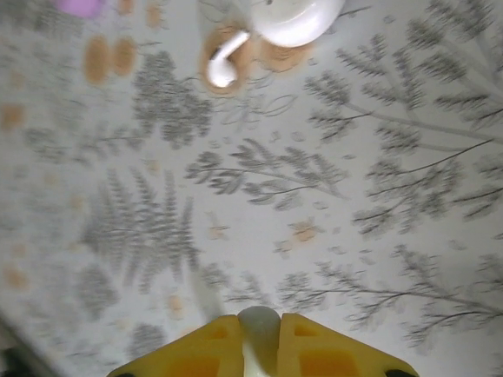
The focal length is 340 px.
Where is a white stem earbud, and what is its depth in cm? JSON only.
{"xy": [221, 70], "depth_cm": 18.9}
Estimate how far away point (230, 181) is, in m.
0.203
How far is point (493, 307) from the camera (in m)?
0.129
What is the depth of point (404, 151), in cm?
14.4
